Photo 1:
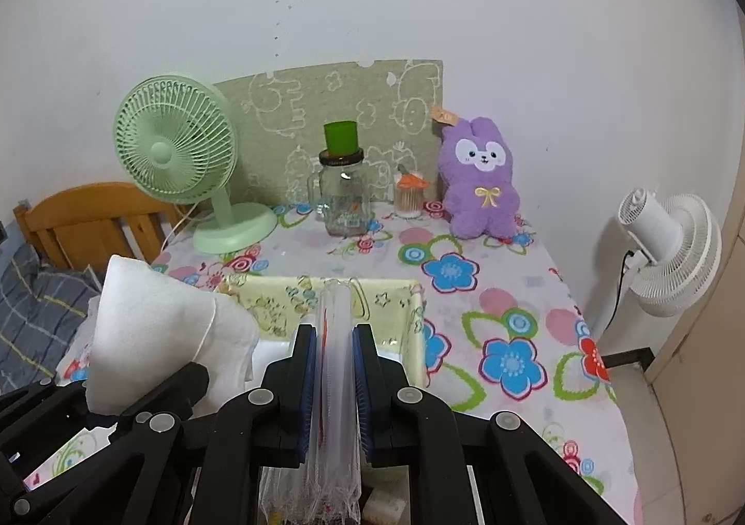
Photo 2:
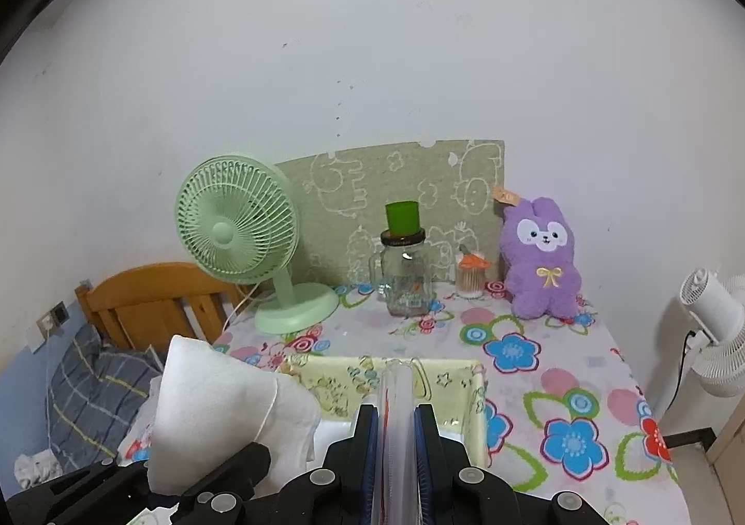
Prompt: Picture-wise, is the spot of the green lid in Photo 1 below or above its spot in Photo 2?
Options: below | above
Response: above

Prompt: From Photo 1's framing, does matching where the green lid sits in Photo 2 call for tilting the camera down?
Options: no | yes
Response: no

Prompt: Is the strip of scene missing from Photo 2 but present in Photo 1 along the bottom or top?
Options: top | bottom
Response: bottom

